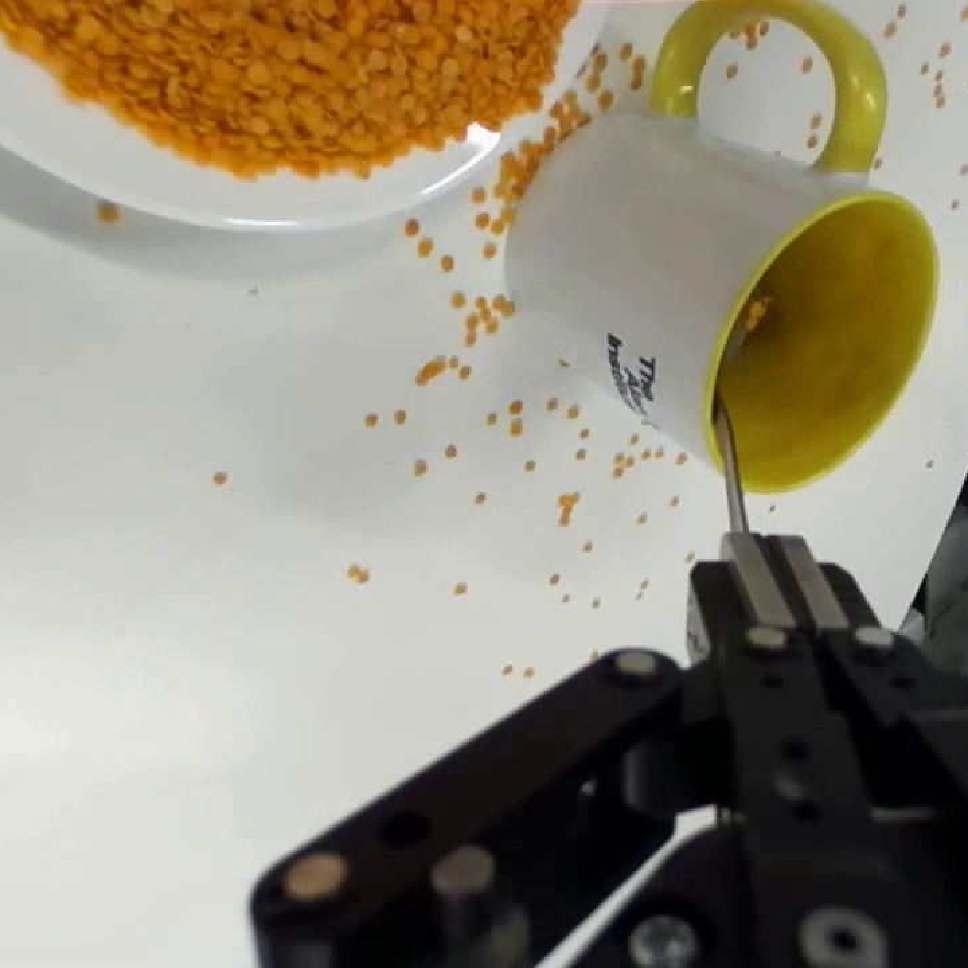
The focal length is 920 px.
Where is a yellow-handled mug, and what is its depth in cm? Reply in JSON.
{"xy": [684, 239], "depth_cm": 22.4}
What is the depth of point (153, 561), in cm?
25.5
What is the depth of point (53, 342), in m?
0.213
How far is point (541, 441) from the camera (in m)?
0.320
